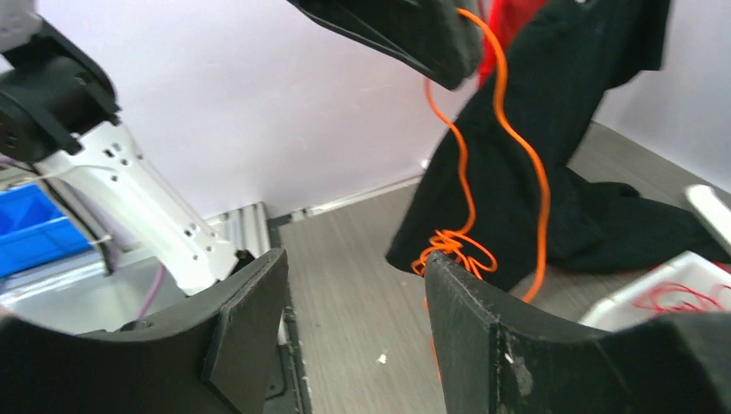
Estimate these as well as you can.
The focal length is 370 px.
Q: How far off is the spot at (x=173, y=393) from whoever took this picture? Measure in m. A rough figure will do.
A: approx. 0.06 meters
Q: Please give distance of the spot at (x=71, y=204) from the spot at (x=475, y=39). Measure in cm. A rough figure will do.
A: approx. 73 centimeters
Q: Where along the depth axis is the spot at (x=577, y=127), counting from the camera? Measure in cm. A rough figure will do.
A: approx. 55 centimeters
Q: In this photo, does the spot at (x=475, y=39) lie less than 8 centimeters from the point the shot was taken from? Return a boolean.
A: false
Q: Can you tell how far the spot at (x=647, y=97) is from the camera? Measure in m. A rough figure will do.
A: approx. 0.68 meters
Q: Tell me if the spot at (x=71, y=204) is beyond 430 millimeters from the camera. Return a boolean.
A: true
